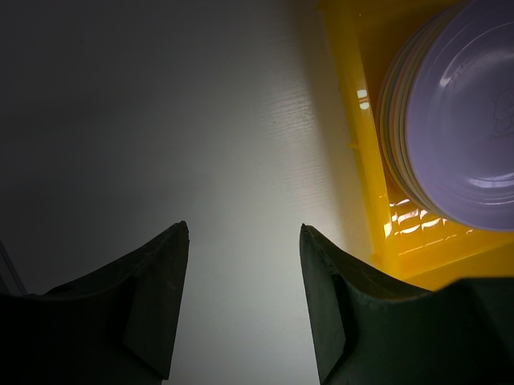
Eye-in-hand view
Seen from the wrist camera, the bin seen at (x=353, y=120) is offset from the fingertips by 8.5 centimetres right.
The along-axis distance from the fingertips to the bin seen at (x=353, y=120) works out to 13.0 centimetres.
